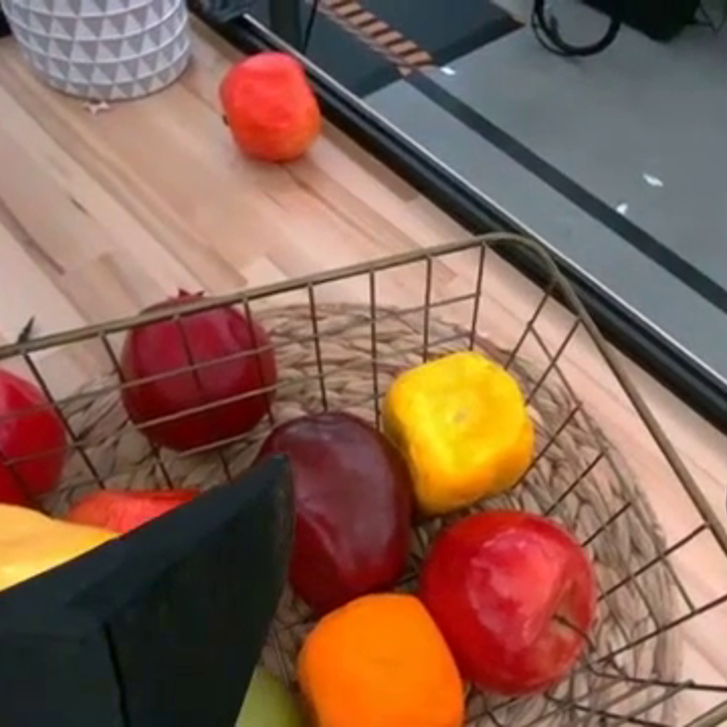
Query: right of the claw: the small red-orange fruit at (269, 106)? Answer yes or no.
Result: no
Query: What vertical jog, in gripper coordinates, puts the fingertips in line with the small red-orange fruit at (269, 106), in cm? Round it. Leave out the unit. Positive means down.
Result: -7
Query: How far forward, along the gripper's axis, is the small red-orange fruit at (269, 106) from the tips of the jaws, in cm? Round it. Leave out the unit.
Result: 41
